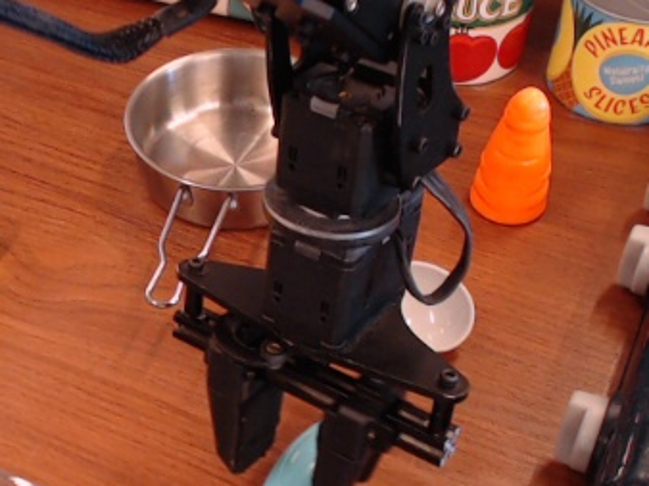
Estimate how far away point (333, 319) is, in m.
0.341
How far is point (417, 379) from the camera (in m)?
0.340
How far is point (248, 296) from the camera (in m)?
0.369
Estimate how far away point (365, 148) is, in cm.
30.8
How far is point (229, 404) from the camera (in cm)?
38.0
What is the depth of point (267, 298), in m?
0.353
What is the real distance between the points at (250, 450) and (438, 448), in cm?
7.6
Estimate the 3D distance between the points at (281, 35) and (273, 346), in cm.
10.8
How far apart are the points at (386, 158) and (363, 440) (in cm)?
8.8
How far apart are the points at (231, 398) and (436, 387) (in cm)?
7.2
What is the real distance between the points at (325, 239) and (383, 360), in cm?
4.8
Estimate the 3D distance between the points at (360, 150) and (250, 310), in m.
0.075
